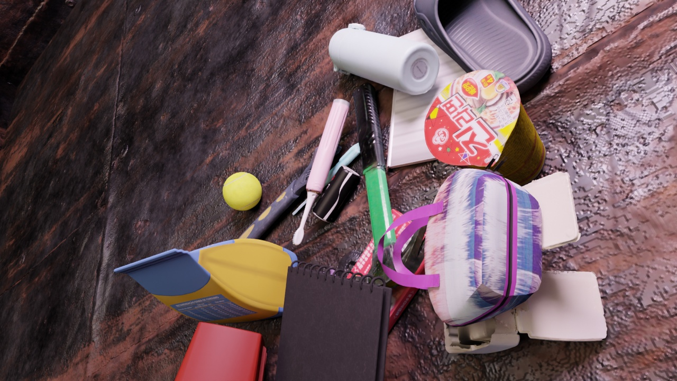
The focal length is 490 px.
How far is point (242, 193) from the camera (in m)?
0.791
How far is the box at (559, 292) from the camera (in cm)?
46.5
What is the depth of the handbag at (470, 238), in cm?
45.2
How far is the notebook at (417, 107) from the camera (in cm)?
64.6
